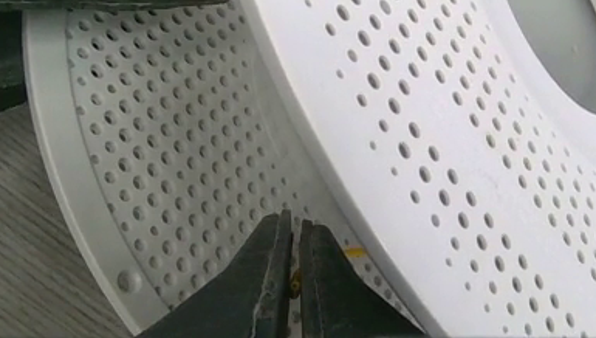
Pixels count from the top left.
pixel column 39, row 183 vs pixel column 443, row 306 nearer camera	pixel column 443, row 306
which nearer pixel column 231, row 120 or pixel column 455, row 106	pixel column 455, row 106
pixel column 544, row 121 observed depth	5.4 inches
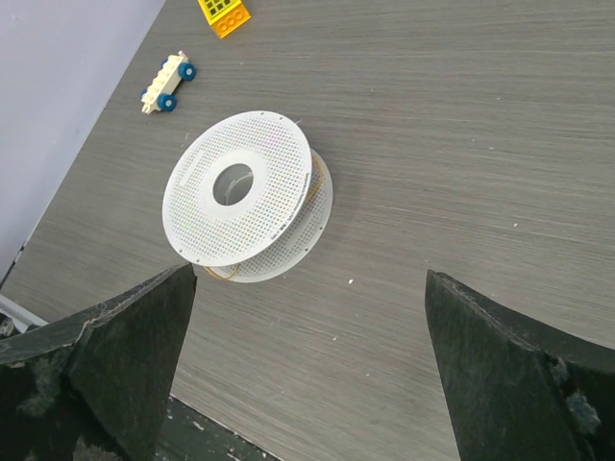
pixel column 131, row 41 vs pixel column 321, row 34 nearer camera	pixel column 321, row 34
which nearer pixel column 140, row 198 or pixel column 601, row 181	pixel column 601, row 181
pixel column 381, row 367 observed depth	15.7 inches
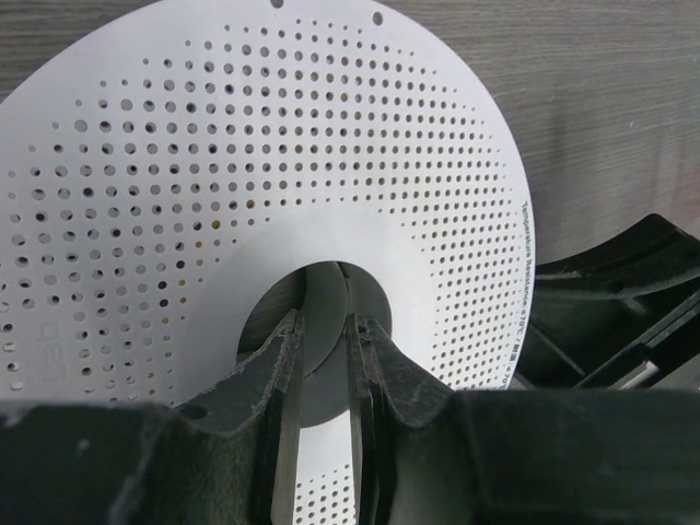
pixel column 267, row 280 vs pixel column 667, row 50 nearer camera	pixel column 267, row 280
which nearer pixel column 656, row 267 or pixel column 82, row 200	pixel column 82, row 200
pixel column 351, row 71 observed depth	5.0 inches
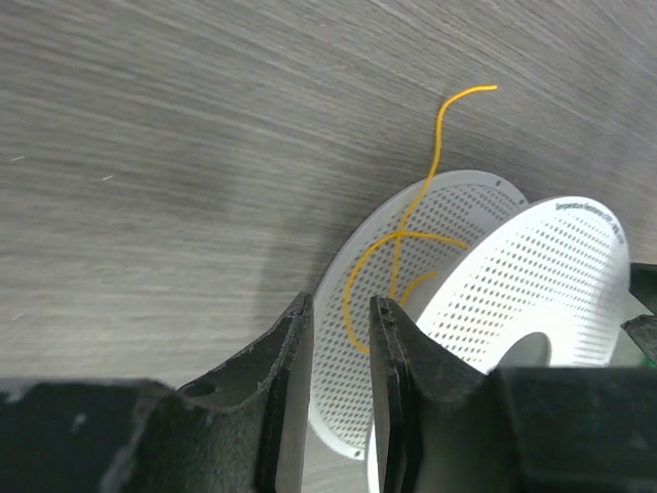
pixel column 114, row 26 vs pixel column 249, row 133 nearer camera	pixel column 114, row 26
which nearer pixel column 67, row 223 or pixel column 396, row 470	pixel column 396, row 470
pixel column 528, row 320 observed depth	8.3 inches
